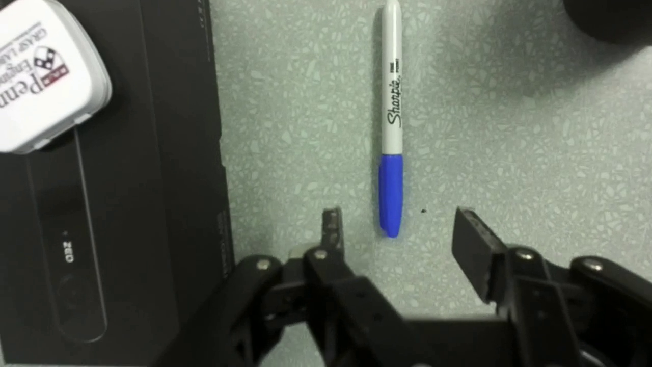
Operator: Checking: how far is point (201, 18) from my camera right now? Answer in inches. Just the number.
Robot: 8.3
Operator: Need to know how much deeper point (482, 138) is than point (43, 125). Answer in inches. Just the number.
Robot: 2.6
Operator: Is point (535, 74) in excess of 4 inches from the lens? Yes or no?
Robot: Yes
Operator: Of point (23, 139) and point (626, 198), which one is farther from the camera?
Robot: point (626, 198)
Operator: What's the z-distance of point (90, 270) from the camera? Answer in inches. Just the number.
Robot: 7.0
